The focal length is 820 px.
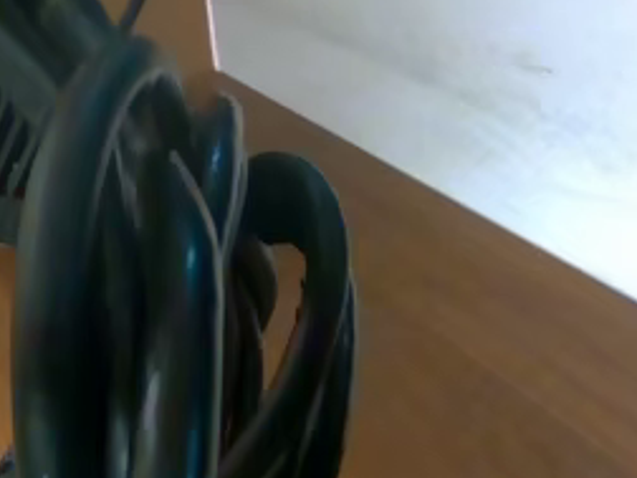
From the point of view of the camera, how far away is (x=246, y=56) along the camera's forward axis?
1.090 m

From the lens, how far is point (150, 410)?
0.069 m

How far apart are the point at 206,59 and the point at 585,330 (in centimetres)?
64.5

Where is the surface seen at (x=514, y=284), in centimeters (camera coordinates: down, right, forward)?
(3.7, 16.3, 77.3)

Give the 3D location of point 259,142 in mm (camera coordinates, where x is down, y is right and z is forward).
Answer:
(-115, -73, 991)

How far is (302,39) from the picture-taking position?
973mm

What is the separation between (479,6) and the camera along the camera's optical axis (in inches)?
29.32

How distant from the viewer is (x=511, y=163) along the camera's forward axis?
2.612ft

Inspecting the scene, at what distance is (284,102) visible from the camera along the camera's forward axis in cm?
105.8

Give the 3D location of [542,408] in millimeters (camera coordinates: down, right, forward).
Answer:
(120, 155, 659)

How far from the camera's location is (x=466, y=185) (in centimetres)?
85.8

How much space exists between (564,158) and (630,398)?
199 millimetres

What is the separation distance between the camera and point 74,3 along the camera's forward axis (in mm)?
188

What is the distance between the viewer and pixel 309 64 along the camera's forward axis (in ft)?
3.210

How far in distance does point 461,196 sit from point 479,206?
22mm
